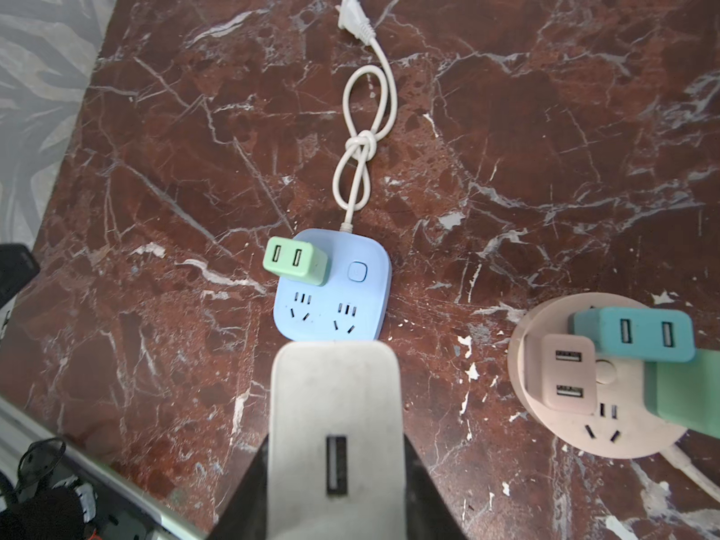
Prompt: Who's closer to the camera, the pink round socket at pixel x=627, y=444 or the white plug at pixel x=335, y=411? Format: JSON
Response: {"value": "white plug"}

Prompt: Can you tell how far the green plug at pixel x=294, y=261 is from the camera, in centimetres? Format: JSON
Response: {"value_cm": 22.7}

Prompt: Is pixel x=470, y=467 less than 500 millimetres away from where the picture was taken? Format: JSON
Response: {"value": true}

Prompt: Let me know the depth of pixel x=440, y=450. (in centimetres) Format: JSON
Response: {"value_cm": 25.7}

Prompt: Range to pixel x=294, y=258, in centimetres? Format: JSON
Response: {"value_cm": 22.7}

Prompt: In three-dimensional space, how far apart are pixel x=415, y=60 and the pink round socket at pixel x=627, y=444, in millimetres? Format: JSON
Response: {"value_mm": 341}

